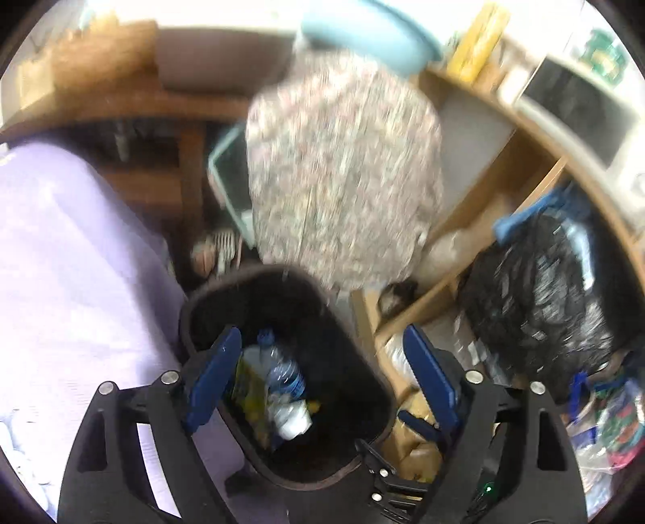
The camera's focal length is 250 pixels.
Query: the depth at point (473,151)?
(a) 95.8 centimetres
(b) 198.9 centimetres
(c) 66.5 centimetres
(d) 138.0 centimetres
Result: (c) 66.5 centimetres
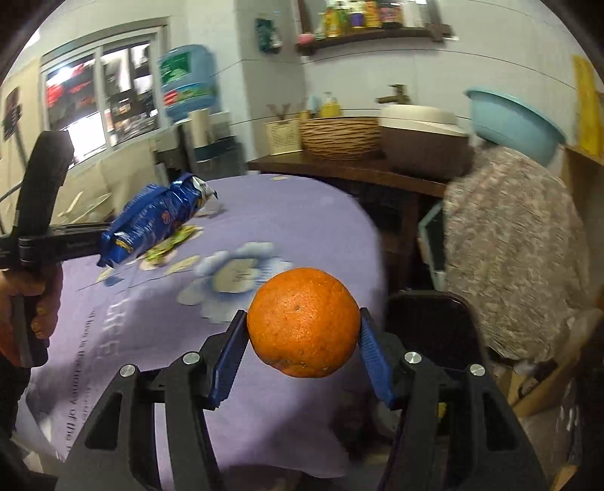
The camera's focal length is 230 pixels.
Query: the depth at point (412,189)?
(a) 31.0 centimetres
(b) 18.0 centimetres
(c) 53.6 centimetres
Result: (c) 53.6 centimetres
